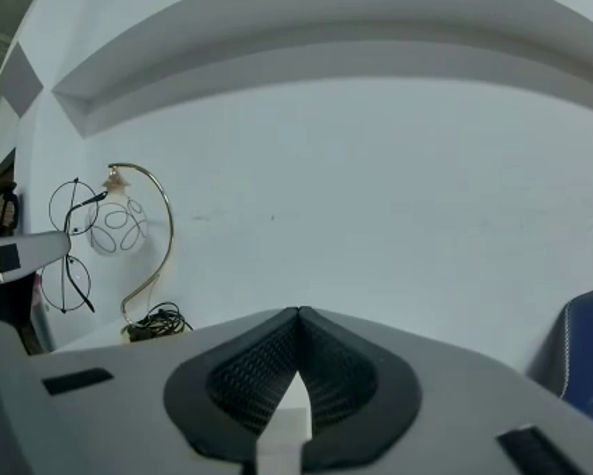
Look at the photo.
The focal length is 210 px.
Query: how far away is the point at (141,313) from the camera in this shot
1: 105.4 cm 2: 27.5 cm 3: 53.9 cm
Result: 3
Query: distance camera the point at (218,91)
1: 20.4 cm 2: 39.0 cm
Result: 2
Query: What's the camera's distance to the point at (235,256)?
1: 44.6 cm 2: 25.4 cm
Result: 1
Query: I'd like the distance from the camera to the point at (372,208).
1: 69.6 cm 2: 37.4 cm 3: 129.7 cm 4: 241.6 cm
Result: 2
